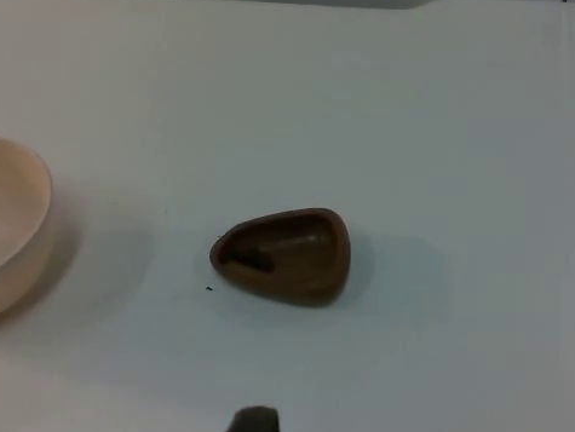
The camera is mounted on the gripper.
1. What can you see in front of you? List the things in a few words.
Brown teardrop-shaped dish, pale round container, white surface
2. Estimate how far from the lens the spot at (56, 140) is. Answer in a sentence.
The spot at (56, 140) sits 0.623 meters from the camera.
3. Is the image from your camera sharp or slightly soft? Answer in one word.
Soft
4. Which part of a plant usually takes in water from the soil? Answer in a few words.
The roots
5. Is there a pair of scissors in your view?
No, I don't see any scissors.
